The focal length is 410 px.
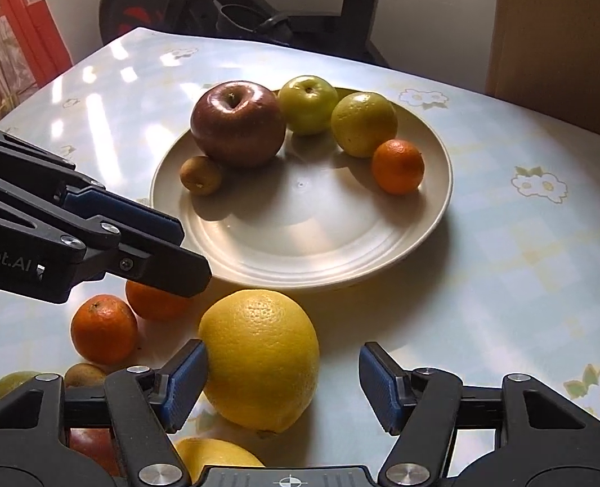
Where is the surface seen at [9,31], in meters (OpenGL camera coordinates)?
(-0.597, 0.448, -0.639)

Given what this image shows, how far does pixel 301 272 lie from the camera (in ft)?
0.79

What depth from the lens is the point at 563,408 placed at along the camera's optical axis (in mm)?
70

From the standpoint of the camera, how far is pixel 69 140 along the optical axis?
0.38 m

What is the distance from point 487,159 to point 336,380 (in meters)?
0.21

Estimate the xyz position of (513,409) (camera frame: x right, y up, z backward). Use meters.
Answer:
(0.044, -0.034, -0.074)

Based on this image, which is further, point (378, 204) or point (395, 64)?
point (395, 64)

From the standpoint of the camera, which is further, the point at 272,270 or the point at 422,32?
the point at 422,32

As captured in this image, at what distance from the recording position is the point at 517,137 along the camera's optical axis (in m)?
0.32

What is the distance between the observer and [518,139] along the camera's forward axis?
314 millimetres

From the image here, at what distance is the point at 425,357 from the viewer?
205mm

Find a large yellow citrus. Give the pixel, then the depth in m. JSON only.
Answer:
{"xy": [260, 358], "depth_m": 0.134}

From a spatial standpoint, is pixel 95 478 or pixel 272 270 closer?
pixel 95 478

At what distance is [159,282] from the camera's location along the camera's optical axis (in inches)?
6.20

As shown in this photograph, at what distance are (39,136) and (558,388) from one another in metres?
0.52

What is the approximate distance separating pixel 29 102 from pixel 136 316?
1.427 feet

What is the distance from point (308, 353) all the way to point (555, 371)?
144 mm

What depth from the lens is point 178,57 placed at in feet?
1.56
